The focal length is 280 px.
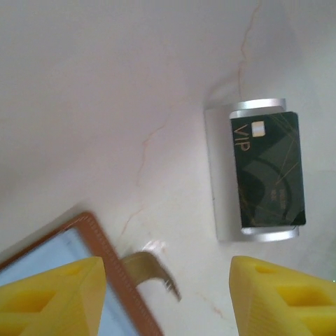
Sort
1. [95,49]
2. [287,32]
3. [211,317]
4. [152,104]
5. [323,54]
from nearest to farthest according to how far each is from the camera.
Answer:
[95,49] → [152,104] → [211,317] → [287,32] → [323,54]

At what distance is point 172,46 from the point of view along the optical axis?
21.2cm

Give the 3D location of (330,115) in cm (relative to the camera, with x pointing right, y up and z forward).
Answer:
(20.2, 6.5, 34.2)

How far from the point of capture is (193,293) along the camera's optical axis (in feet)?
0.689

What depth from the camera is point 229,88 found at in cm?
24.4

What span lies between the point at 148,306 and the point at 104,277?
0.109 meters

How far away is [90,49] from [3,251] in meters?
0.130

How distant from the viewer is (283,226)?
0.207m

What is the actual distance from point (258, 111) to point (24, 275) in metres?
0.185

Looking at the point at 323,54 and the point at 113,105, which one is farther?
the point at 323,54

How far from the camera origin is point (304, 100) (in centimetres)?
31.1

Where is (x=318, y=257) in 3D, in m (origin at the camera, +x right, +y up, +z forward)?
(0.169, -0.100, 0.309)

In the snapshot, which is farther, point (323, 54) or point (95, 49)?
point (323, 54)

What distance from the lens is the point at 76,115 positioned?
0.168 metres

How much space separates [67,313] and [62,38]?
15.9 centimetres

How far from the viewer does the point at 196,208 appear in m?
0.216

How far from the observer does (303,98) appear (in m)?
0.310
